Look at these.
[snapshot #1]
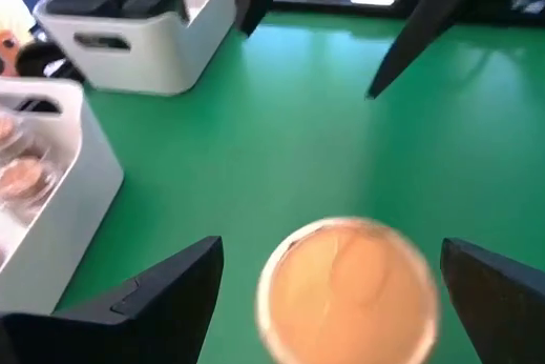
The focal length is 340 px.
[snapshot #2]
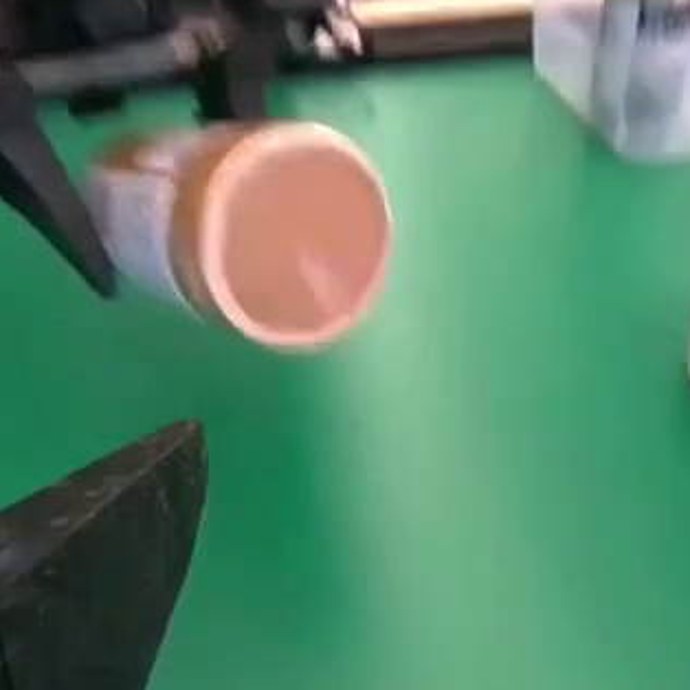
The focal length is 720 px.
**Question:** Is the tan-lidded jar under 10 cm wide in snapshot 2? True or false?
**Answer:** True.

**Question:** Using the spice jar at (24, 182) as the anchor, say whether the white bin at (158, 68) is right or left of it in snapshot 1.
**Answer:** Right.

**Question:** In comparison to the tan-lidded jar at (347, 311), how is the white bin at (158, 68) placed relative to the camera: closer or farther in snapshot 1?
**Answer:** Farther.

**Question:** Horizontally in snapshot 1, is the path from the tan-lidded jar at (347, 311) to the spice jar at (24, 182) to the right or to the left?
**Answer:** Left.

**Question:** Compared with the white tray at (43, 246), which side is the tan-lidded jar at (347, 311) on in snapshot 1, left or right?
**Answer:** Right.

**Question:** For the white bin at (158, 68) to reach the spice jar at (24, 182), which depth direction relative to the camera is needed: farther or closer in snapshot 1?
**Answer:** Closer.

